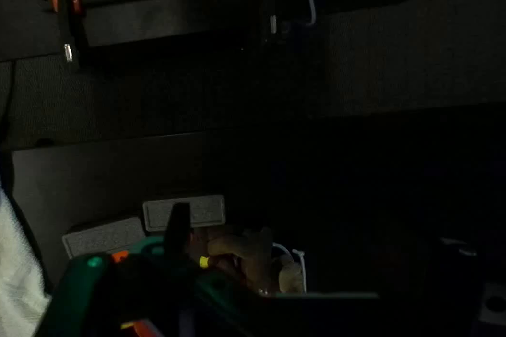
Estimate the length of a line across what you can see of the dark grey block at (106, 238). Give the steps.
Actual size ≈ 12.2 cm
Edge pixels: (66, 249), (142, 229)
Size in the image = sqrt((142 - 66)^2 + (249 - 229)^2) = 79 px
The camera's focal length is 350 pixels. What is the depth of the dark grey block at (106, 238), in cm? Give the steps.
Distance = focal length * actual size / size in the image = 350 * 12.2 / 79 = 54.1 cm
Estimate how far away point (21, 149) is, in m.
0.535
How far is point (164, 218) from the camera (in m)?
0.541
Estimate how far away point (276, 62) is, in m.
1.239
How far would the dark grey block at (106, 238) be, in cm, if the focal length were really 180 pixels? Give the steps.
Distance = focal length * actual size / size in the image = 180 * 12.2 / 79 = 27.8 cm
